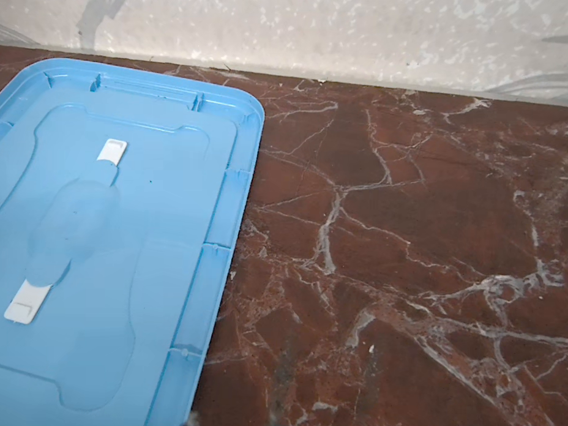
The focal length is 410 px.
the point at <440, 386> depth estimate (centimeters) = 27.3
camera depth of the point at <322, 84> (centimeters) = 45.0
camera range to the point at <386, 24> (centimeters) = 45.8
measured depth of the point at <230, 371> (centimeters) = 25.5
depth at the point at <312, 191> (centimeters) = 35.6
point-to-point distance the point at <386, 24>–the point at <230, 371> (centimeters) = 37.3
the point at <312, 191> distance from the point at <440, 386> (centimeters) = 16.1
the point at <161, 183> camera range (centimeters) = 33.0
